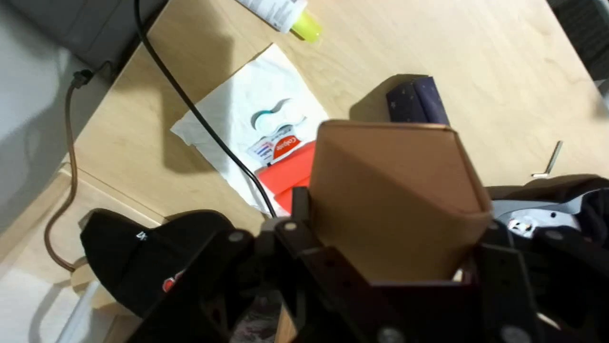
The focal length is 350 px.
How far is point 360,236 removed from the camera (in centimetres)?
13.8

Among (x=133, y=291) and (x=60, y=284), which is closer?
(x=133, y=291)

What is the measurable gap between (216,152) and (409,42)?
279mm

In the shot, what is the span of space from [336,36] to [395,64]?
7.8 centimetres

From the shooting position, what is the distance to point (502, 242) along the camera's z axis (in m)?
0.12

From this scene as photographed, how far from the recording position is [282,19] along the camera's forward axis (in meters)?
0.35

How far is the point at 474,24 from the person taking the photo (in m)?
0.38

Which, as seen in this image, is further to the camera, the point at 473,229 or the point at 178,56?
the point at 178,56

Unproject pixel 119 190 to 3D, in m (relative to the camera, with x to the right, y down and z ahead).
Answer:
(-0.274, 0.027, 0.511)

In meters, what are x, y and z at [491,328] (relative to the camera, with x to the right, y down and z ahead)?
(0.038, 0.032, 0.072)

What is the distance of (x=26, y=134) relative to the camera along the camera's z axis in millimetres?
798

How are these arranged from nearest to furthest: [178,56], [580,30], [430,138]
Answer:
[430,138] < [178,56] < [580,30]

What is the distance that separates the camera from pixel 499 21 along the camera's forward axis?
382 millimetres

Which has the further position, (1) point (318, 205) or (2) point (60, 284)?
(2) point (60, 284)

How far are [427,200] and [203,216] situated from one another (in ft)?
1.53

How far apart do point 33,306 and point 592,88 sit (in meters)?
0.89

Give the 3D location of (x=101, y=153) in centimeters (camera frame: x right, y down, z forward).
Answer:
(-27.8, -2.5, 47.3)

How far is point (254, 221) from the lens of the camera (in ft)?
1.82

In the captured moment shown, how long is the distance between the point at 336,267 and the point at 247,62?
356 millimetres

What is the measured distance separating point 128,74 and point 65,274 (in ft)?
1.25

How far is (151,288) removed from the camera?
53.8cm

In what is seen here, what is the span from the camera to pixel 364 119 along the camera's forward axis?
0.45 meters

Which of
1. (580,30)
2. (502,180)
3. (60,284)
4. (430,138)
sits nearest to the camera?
(430,138)
